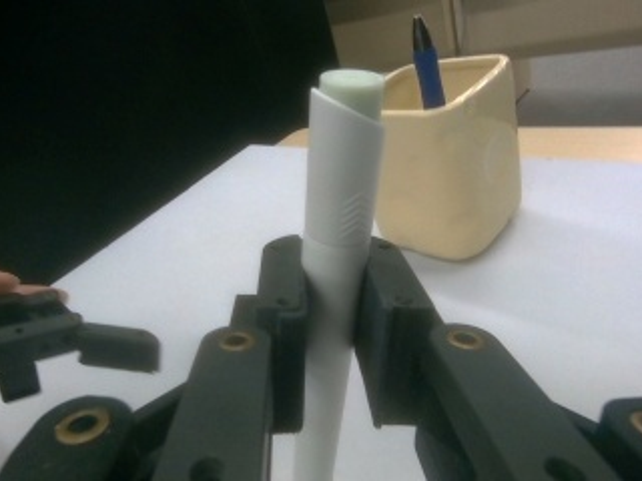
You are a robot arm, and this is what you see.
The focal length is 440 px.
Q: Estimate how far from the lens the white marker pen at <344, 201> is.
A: I'd estimate 8.0 centimeters.
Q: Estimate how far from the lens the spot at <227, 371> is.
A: I'd estimate 6.2 centimeters.
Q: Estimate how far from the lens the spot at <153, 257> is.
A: I'd estimate 44.2 centimeters.
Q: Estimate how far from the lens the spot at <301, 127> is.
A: I'd estimate 152.8 centimeters.
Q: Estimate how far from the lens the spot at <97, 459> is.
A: I'd estimate 4.9 centimeters.
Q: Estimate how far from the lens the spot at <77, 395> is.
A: I'd estimate 30.7 centimeters.
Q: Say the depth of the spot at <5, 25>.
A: 83.5 centimeters.
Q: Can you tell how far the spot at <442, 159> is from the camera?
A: Estimated at 25.3 centimeters.
